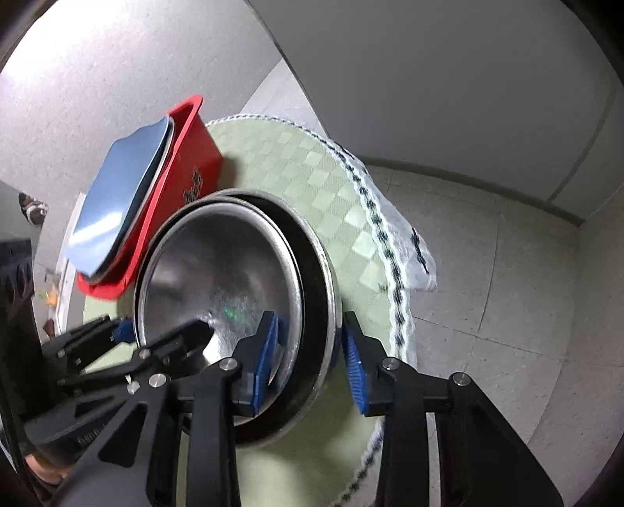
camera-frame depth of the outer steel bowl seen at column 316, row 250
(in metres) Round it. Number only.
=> 0.12
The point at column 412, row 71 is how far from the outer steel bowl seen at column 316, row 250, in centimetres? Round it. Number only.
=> 83
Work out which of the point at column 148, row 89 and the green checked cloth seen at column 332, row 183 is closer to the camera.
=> green checked cloth seen at column 332, row 183
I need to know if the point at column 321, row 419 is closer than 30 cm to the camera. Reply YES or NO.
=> YES
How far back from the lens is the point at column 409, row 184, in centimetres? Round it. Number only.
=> 108
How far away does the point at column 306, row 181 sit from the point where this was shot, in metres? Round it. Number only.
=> 0.19
